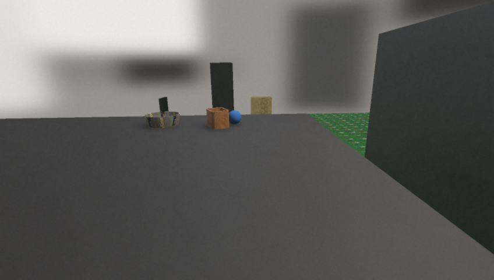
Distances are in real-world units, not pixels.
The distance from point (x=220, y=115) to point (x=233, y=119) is 6.1 centimetres.
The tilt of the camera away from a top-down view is 74 degrees.
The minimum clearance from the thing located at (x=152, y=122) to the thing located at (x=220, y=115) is 9.2 centimetres.
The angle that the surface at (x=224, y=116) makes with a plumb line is 0 degrees.
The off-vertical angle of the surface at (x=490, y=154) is 0 degrees.
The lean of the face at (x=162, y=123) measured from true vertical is 13 degrees.
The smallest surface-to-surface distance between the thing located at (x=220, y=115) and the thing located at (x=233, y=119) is 1.1 centimetres.
